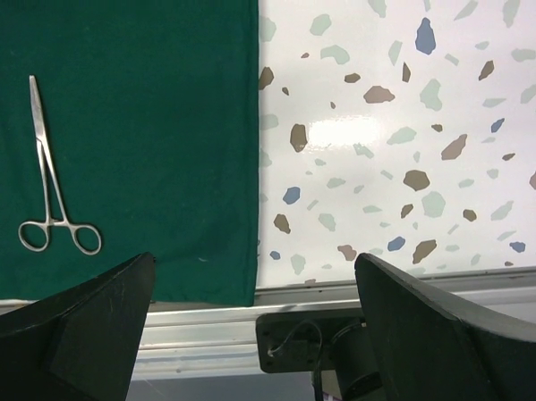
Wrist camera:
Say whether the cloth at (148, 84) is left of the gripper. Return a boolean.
true
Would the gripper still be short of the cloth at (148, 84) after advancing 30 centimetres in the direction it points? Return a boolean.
false
